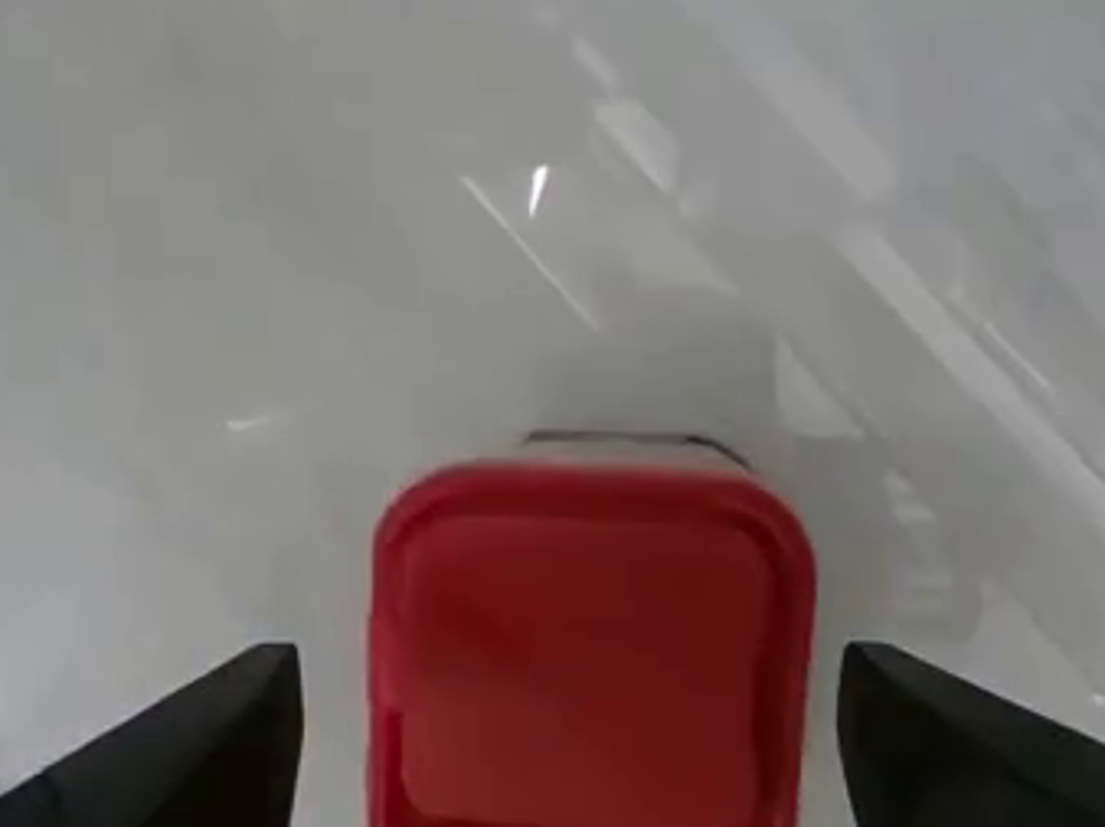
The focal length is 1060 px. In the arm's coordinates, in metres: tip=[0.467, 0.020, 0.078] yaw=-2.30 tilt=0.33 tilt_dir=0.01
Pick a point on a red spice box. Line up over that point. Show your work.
Red spice box: at (590, 743)
Going straight down, the gripper lands at: (582, 697)
Error right in the image ≈ 0.001 m
Error up in the image ≈ -0.004 m
Image right, in the arm's axes = (cos(yaw), sin(yaw)) = (cos(-2.30), sin(-2.30)) = (-0.666, -0.746)
Image up, in the arm's axes = (-sin(yaw), cos(yaw)) = (0.746, -0.666)
Move = error right × image right + error up × image up = 0.001 × (-0.666, -0.746) + (-0.004) × (0.746, -0.666) = (-0.004, 0.002) m
Target = tip + move = (0.467, 0.020) + (-0.004, 0.002) = (0.463, 0.022) m
Distance to move = √((-0.004)² + 0.002²) = 0.004 m
Lined up before the move (within 0.02 m)? 0.004 < 0.02, so yes
